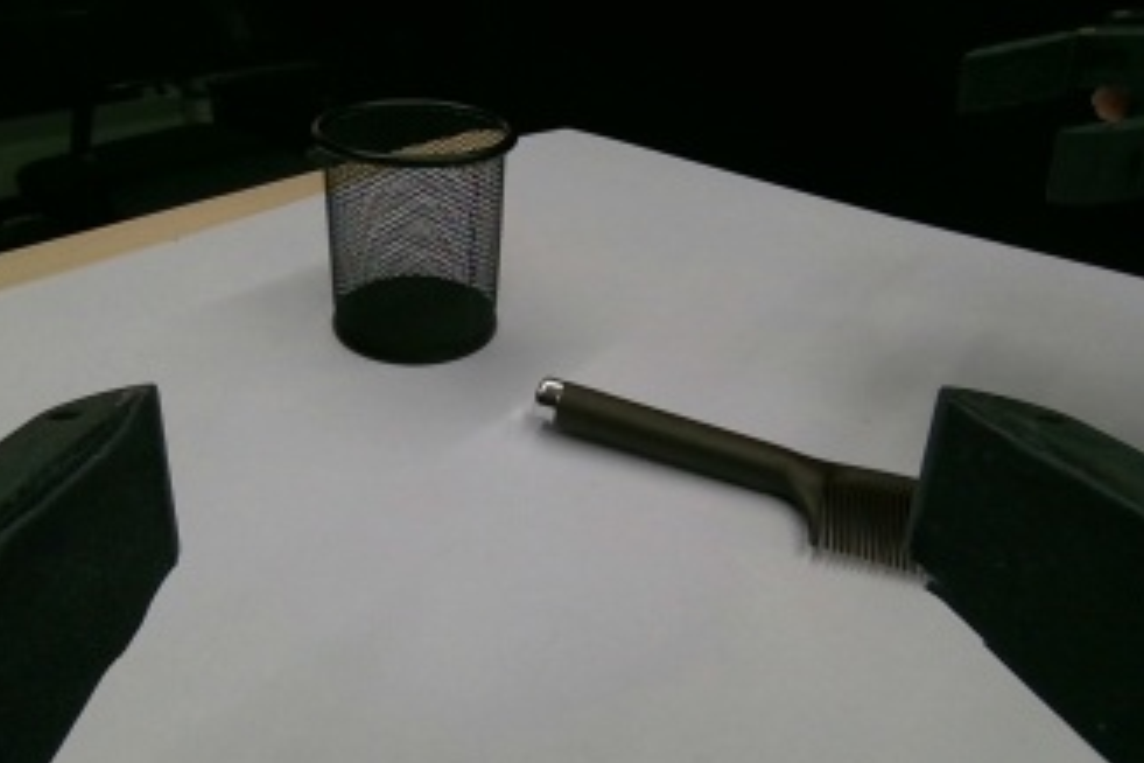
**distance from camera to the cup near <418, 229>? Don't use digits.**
thirty-two centimetres

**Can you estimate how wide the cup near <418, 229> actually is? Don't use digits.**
eight centimetres

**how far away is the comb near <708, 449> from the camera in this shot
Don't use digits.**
thirty centimetres

